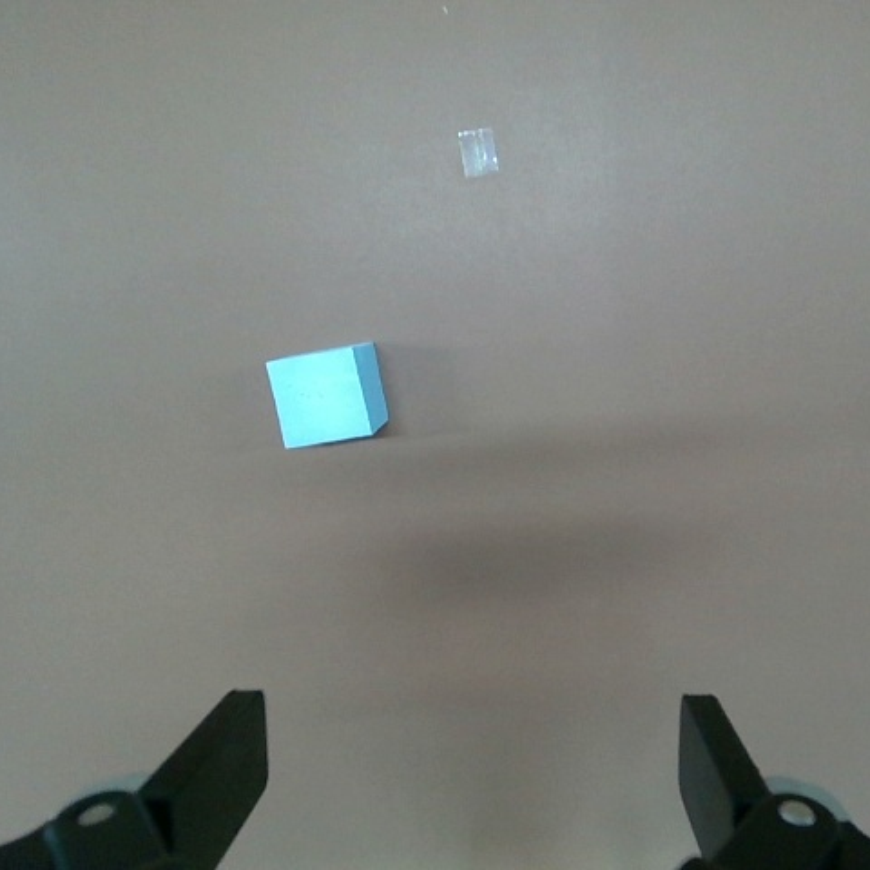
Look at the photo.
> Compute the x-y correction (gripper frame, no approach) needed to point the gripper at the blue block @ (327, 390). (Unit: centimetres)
left: 11.7 centimetres / up: 7.0 centimetres
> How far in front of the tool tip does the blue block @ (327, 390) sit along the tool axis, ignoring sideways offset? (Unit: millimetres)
303 millimetres
